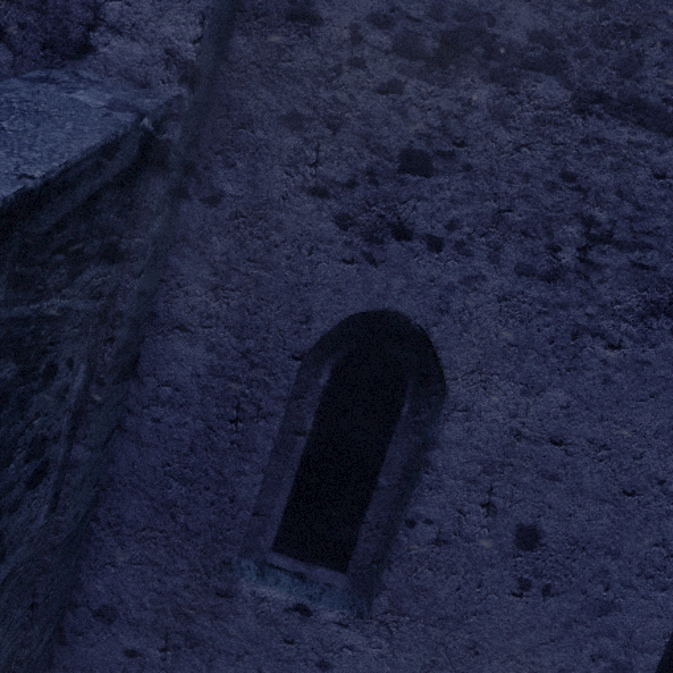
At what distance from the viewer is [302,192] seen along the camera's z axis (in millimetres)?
2699

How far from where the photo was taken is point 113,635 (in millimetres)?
3107

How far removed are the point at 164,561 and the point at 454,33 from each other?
13.1 feet

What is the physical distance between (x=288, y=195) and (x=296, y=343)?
3.19ft

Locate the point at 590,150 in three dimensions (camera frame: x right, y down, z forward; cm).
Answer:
(157, -116, 265)

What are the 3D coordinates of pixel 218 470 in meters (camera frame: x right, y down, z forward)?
(-0.82, 0.92, 2.94)

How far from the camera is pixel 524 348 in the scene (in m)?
2.81

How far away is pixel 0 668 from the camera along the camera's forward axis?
102 inches

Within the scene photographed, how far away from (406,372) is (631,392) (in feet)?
4.65

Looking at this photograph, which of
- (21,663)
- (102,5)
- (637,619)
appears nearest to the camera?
(102,5)

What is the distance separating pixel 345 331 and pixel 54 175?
75.9 inches

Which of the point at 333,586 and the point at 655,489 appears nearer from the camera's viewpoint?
the point at 655,489

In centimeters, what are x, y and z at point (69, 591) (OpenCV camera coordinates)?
(-194, 184, 307)

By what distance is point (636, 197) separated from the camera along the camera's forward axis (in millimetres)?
2681

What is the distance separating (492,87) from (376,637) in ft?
12.3

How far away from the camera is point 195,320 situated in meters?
2.81

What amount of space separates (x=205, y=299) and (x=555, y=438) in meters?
2.49

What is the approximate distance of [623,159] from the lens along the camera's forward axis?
2654 mm

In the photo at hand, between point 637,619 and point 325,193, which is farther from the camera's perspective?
point 637,619

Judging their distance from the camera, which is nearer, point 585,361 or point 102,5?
point 102,5

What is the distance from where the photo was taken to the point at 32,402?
2.01 metres

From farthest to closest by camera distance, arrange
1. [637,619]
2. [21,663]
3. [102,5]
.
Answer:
[637,619] > [21,663] > [102,5]

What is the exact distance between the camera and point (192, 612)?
307 cm
